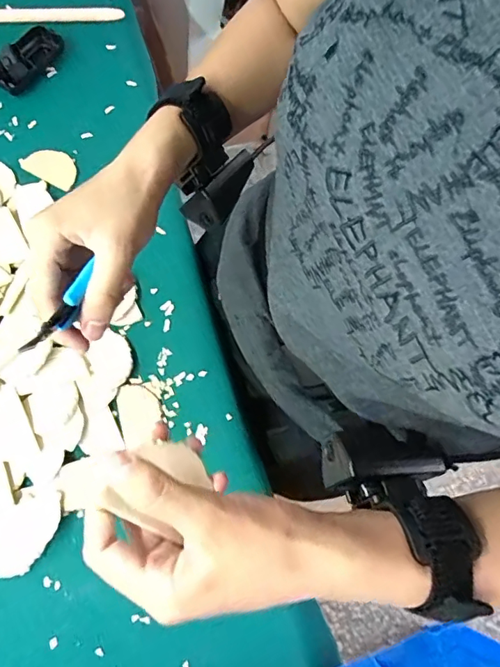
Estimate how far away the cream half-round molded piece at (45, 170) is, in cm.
58.0
